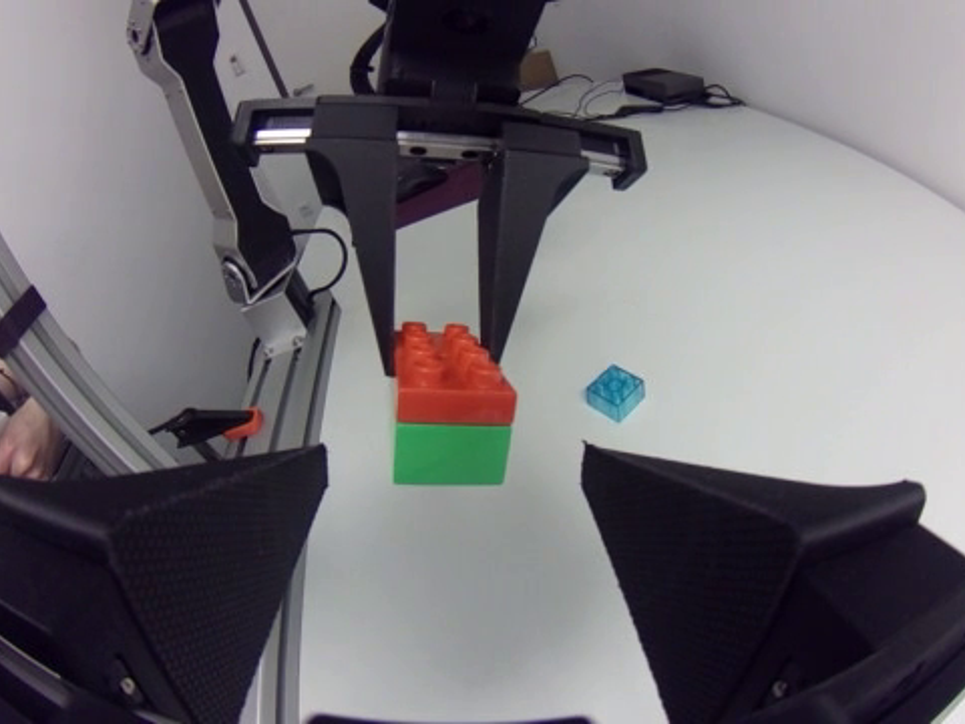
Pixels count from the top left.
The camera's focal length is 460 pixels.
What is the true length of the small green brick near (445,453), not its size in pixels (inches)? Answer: Roughly 1.2 inches at its longest.
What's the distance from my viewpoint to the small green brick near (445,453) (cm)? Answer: The small green brick near (445,453) sits about 12.0 centimeters away.
